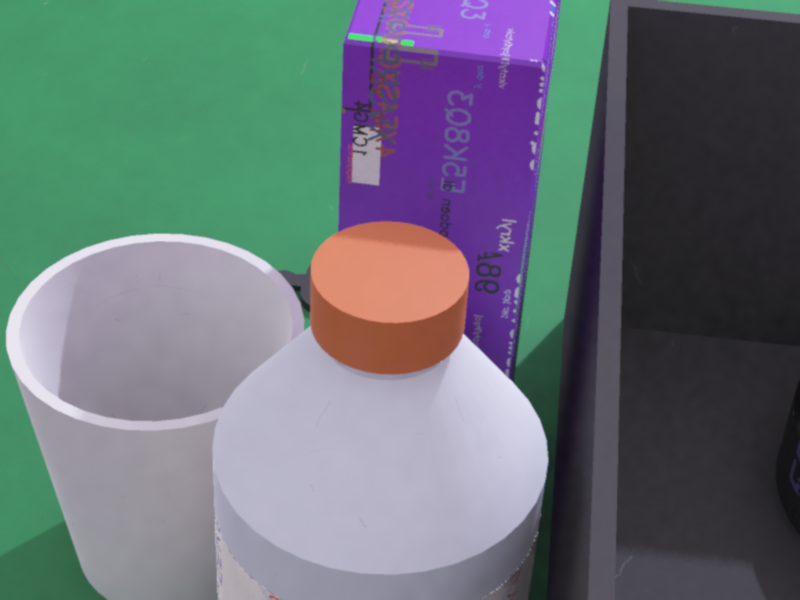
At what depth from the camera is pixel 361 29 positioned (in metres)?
0.331

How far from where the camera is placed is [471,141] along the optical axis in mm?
338

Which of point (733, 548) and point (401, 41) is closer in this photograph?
point (401, 41)

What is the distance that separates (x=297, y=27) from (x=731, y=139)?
24.0cm

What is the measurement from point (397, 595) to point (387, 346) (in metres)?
0.052

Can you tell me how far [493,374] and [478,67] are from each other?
2.44 inches

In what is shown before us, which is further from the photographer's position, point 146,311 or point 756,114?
point 756,114

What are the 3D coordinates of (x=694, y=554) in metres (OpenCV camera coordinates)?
(0.082, 0.071, 0.462)

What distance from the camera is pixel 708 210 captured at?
50.1 cm

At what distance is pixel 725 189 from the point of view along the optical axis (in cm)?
49.5

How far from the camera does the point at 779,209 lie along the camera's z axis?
0.497 meters

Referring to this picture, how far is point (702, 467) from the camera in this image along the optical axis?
48.8cm

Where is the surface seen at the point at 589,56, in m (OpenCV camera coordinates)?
(0.076, -0.097, 0.663)

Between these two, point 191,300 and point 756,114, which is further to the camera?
point 756,114

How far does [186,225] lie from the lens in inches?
22.40

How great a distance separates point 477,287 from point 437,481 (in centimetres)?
5.9

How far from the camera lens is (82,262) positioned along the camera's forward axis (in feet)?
1.402
